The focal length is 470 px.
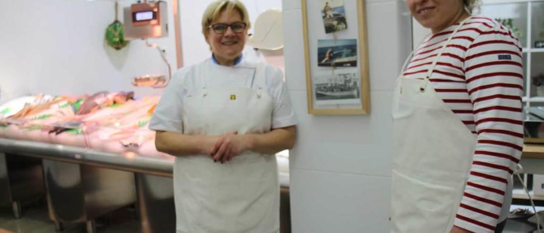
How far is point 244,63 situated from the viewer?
1.98 meters

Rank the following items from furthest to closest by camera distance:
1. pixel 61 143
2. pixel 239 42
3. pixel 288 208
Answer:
1. pixel 61 143
2. pixel 288 208
3. pixel 239 42

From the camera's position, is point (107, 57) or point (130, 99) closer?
point (130, 99)

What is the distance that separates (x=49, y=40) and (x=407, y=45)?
3894 millimetres

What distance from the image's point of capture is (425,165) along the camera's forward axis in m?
1.29

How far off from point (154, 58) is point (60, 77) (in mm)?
938

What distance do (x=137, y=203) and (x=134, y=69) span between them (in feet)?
6.33

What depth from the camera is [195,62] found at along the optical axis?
4.77m

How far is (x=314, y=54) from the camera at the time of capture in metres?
1.93

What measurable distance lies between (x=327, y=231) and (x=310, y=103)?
0.57 meters

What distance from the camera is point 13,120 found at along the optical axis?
13.2 feet

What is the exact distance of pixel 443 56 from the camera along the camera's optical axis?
1216mm

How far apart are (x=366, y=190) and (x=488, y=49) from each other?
95 centimetres

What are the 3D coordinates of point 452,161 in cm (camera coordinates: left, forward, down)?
(-47, 123, 12)

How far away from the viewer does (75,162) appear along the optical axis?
3502 millimetres

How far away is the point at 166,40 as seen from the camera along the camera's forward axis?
4734 millimetres

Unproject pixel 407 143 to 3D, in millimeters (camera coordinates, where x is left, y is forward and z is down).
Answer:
(-389, 1338, 79)

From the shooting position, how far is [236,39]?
190cm

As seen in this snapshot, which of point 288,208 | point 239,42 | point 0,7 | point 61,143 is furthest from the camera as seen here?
point 0,7

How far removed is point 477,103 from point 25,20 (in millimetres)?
4481

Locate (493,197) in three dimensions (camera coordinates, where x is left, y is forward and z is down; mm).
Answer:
(-517, 1089, 188)

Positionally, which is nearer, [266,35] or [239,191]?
[239,191]
